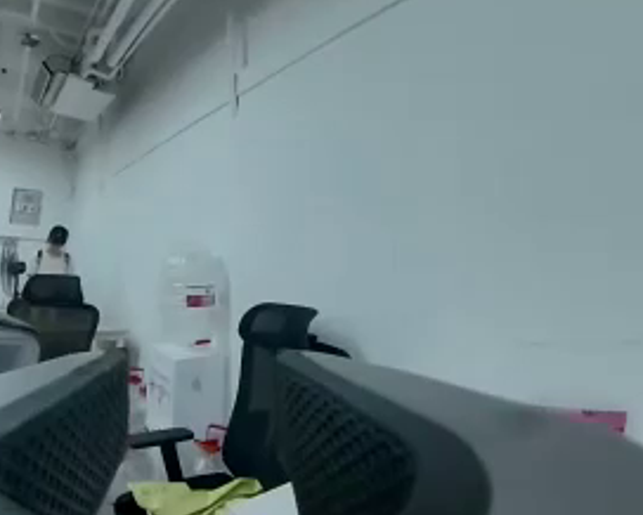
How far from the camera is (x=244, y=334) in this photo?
1.36 meters

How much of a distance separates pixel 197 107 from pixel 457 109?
65.21 inches

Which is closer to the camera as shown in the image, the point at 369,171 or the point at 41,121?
the point at 369,171

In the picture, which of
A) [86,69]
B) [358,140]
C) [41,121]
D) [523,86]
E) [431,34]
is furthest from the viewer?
[41,121]

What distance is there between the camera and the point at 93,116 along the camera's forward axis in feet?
10.58

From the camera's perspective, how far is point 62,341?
1.60m

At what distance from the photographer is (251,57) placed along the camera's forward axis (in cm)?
169.4

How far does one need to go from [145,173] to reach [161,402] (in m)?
1.89

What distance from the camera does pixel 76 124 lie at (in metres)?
4.23

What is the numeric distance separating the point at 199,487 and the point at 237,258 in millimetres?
1019

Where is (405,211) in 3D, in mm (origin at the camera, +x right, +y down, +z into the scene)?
(266, -139, 1167)

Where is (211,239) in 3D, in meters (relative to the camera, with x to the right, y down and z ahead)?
(-0.598, -0.089, 1.923)

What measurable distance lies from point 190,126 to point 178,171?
32.4 cm

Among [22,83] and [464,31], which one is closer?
[464,31]

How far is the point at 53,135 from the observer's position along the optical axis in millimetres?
4394

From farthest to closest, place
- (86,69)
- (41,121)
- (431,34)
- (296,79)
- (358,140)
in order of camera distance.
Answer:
(41,121)
(86,69)
(296,79)
(358,140)
(431,34)

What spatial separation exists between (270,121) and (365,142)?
21.96 inches

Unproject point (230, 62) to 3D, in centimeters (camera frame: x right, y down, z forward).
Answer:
(-46.7, -110.8, 179.8)

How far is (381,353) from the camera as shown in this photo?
3.990 ft

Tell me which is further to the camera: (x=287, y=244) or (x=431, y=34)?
(x=287, y=244)

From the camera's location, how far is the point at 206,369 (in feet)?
5.47

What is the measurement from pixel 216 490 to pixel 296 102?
1.54m

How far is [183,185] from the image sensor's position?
85.63 inches
